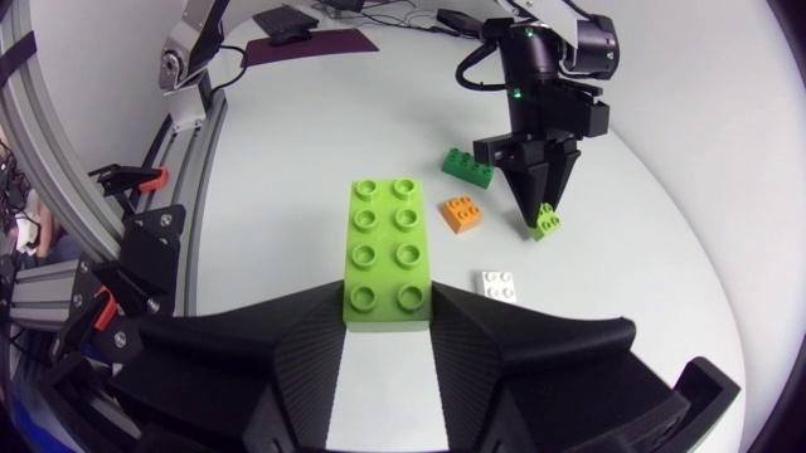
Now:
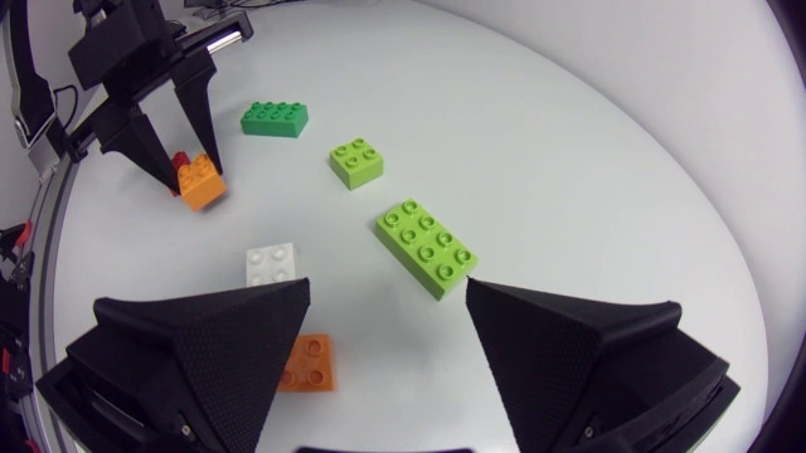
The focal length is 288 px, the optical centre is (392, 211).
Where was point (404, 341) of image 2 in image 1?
hidden
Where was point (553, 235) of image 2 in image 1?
[628, 297]
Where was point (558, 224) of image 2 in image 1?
[632, 291]
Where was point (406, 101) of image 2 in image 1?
hidden
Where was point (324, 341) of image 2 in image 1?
hidden
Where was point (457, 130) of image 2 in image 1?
[584, 213]
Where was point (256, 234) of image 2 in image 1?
[472, 259]
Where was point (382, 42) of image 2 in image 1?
hidden
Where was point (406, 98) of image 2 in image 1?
hidden
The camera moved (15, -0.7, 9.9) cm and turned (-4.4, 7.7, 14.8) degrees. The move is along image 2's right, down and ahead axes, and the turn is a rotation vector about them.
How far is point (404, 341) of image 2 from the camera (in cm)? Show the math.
In image 1: hidden, so can't triangulate
Depth by eye ≈ 15.6 cm
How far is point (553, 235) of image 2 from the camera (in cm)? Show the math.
In image 1: (628, 297)
Lens distortion: too large to triangulate
Depth by eye ≈ 20.6 cm
